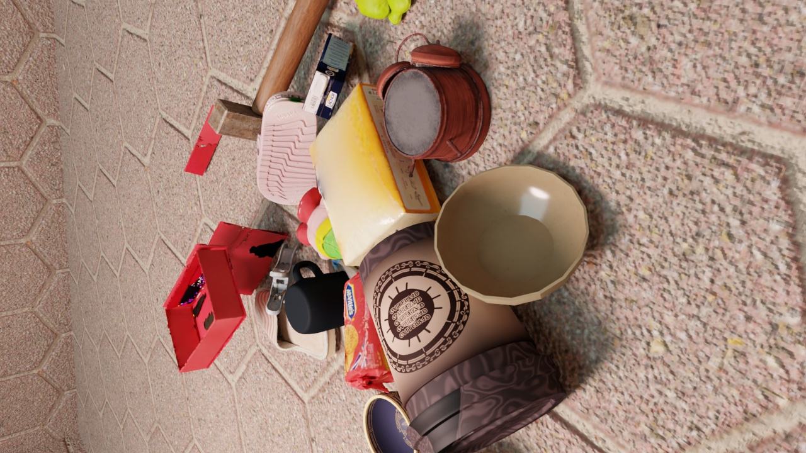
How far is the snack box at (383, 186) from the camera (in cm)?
75.9
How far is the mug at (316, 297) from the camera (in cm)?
90.0
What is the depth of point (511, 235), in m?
0.566
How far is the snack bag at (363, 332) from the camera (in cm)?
78.7
